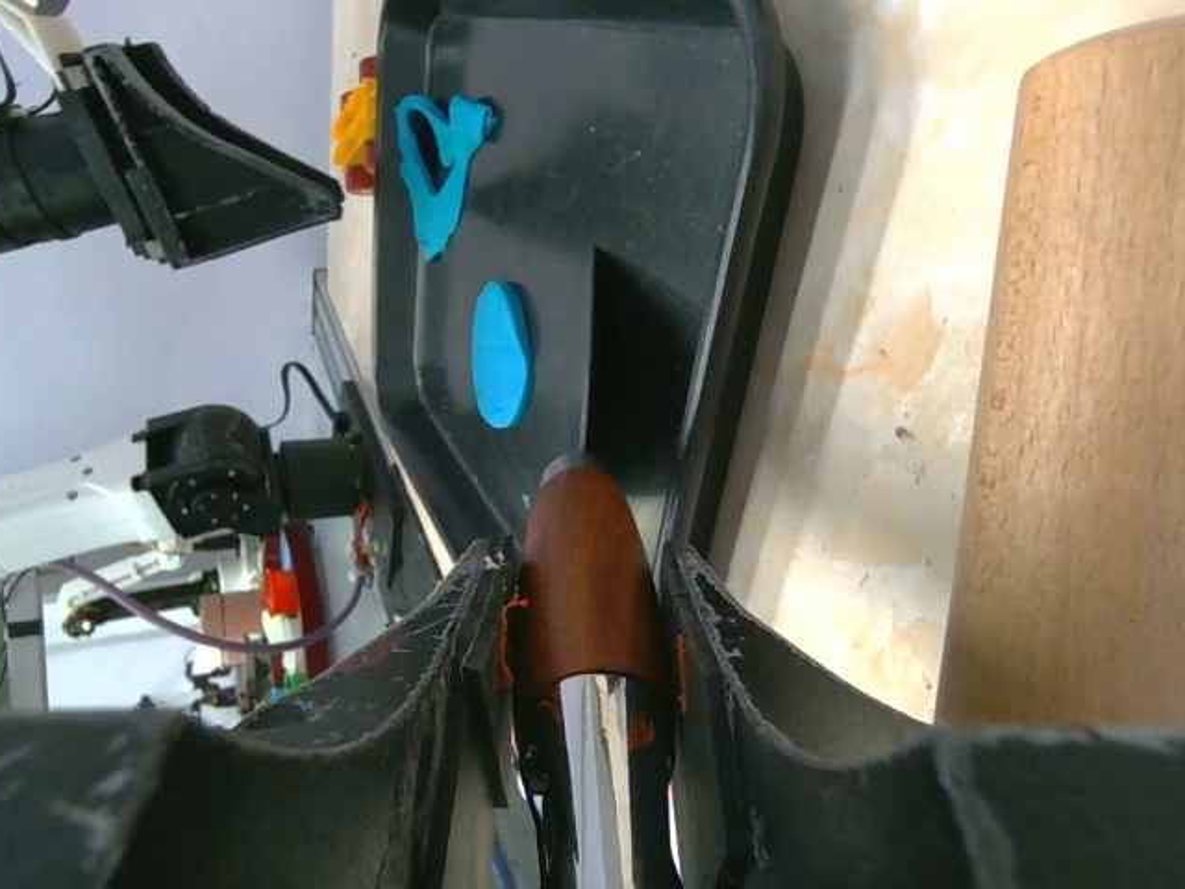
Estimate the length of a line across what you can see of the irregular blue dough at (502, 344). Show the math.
Physical span: about 6.4 cm
Opposite edges: (502, 282), (502, 428)
Span in pixels = 428 - 282 = 146 px
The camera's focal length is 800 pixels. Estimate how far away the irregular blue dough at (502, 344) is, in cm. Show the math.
Distance from the camera = focal length * physical span / span in pixels = 800 * 6.4 / 146 = 35.1 cm
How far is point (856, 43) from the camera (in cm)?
16.4
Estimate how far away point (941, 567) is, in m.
0.15
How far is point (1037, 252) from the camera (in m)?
0.09
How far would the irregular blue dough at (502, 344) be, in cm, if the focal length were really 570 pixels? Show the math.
Distance from the camera = focal length * physical span / span in pixels = 570 * 6.4 / 146 = 25.0 cm
